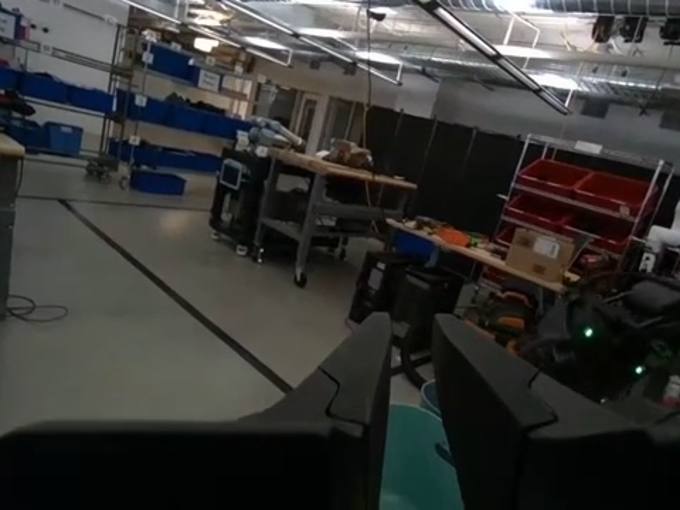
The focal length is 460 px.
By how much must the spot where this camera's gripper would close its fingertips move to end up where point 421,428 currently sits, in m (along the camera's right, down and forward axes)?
(0.079, 0.189, 0.435)

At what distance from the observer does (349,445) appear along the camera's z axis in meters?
0.046

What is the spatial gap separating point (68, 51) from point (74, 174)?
1.307 m

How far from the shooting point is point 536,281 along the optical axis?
261.0 cm

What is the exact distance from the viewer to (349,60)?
5.277m

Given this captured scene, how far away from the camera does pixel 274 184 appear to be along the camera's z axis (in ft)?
13.353

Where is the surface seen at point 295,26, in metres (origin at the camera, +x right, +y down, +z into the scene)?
(-0.497, -2.591, 5.251)

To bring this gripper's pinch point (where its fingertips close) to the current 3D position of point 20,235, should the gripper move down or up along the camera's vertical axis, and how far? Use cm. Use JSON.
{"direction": "up", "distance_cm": 15.5}

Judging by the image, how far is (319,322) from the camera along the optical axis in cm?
322.9

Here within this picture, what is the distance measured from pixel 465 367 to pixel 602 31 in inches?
177.91

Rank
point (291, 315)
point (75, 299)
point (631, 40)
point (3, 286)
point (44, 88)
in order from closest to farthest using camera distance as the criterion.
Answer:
point (3, 286)
point (75, 299)
point (291, 315)
point (631, 40)
point (44, 88)

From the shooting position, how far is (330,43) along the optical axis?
5299mm

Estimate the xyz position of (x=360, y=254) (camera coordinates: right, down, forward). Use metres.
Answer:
(0.229, -0.008, 4.942)

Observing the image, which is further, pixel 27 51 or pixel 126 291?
pixel 27 51

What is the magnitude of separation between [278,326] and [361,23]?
3682 millimetres

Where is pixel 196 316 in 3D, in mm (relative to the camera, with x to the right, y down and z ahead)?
(-865, 374, 2853)

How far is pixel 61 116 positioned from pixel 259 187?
2519mm

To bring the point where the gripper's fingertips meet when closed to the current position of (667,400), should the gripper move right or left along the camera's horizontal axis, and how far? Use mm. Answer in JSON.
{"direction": "right", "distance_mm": 1707}

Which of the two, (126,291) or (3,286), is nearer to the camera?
(3,286)

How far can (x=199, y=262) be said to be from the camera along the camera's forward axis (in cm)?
378.9

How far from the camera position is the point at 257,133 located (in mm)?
3986

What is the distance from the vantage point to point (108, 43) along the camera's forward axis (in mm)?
5180

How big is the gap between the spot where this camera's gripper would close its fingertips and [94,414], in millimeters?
2066

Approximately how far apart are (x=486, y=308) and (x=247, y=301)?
1625 mm

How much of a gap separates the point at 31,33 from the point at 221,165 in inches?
95.11

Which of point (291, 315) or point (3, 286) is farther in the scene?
point (291, 315)

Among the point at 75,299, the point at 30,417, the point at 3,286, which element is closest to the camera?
the point at 30,417
